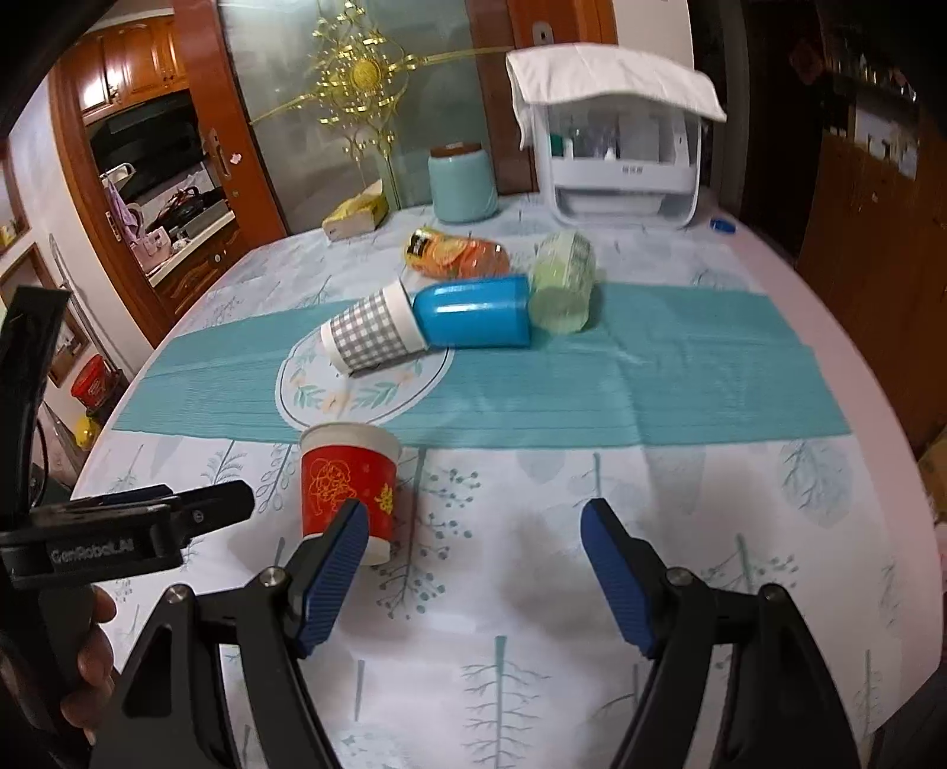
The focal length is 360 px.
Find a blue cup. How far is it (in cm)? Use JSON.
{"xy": [488, 310], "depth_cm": 29.2}
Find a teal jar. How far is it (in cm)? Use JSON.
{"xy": [461, 172], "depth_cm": 49.0}
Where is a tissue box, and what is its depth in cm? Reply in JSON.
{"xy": [363, 212], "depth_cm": 57.9}
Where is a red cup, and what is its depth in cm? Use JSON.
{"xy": [350, 460], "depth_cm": 20.0}
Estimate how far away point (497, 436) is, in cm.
27.0
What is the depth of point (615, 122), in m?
0.38
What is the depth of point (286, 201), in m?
0.69
